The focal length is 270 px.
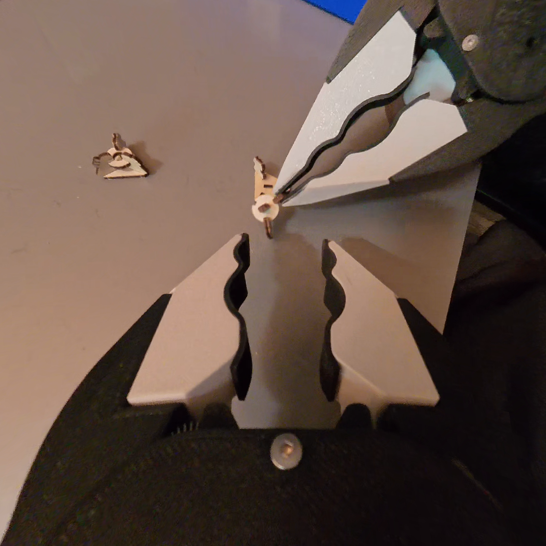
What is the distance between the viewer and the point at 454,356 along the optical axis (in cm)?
7.1

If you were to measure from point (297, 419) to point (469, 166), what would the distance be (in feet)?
0.817

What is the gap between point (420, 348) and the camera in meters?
0.072

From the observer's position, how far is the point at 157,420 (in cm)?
6.1

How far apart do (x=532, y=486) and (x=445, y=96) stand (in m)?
0.164

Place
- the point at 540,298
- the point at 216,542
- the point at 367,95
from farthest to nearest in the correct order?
the point at 540,298, the point at 367,95, the point at 216,542

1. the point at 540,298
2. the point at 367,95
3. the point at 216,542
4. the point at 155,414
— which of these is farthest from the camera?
the point at 540,298

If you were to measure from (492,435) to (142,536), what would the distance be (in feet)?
0.218

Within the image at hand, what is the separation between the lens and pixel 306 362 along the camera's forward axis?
0.536ft

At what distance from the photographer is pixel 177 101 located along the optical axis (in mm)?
226

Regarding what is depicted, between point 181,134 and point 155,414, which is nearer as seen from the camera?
point 155,414

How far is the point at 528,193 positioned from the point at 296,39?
26.7cm

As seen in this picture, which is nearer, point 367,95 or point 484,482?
point 484,482

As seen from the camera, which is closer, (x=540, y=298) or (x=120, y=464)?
(x=120, y=464)

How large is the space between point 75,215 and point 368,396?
0.670 feet

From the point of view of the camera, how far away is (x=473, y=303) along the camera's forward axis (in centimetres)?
19.2

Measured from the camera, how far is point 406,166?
0.134 m

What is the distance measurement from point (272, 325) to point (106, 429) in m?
0.115

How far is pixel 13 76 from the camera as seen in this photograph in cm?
22.1

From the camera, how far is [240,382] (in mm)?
75

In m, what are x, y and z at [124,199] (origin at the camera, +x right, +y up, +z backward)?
(-0.099, 0.051, -0.192)

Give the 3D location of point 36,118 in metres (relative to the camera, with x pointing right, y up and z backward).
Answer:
(-0.171, 0.114, -0.209)

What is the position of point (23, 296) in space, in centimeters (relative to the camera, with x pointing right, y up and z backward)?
(-14.1, -1.3, -16.6)
